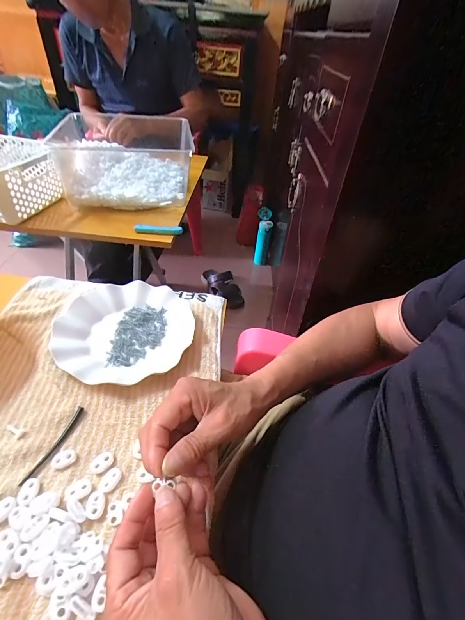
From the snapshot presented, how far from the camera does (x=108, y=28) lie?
0.99 meters

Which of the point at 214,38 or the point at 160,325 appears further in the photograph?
the point at 214,38

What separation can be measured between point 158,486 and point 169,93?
1.35m

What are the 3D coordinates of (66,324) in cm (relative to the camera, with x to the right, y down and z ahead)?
(-22.8, 2.0, 42.0)

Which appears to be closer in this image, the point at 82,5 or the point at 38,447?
the point at 38,447

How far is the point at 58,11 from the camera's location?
91.2 cm

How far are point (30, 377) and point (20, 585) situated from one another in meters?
0.21

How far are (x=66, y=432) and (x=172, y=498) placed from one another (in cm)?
16.6

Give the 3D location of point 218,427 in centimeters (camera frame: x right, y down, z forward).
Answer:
(-1.2, 10.2, 26.6)

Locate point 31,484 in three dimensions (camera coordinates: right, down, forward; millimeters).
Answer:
(-192, 166, 291)

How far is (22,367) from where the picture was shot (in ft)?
1.26

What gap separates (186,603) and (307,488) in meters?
0.12

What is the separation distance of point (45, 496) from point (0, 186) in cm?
57.5

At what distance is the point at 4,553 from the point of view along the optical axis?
25.0 centimetres

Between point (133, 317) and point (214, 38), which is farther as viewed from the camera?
point (214, 38)

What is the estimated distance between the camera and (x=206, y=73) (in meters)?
1.43

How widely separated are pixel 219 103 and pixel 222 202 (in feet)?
1.99

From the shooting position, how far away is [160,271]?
127.7 cm

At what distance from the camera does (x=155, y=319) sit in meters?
0.46

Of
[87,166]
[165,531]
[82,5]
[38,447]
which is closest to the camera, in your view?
[165,531]

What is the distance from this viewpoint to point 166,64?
1.06 metres

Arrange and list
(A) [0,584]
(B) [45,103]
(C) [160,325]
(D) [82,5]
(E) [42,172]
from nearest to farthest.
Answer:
1. (A) [0,584]
2. (C) [160,325]
3. (E) [42,172]
4. (D) [82,5]
5. (B) [45,103]

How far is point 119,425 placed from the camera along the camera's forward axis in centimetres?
34.3
